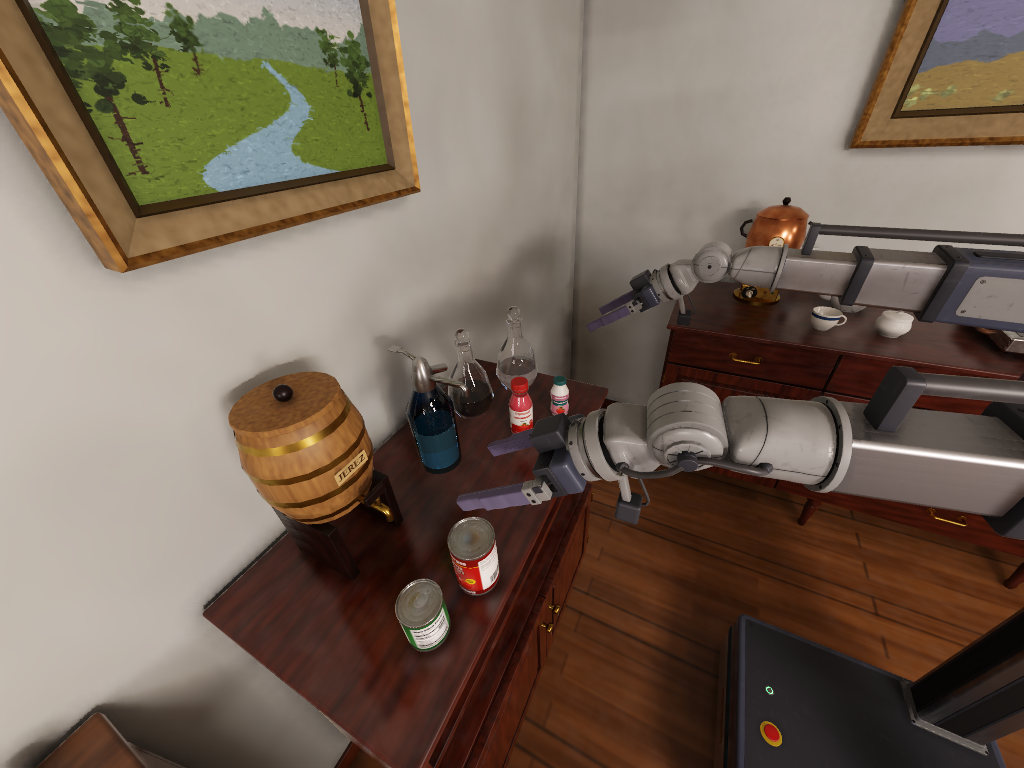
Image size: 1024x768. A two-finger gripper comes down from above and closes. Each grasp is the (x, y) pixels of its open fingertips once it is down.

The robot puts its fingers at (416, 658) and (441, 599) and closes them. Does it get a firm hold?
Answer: No

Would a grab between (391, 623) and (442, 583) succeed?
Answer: Yes

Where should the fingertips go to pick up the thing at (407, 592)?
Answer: [[394, 630], [449, 595]]

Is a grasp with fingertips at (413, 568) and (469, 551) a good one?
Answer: No

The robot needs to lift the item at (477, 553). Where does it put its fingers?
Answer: [[445, 557], [500, 542]]

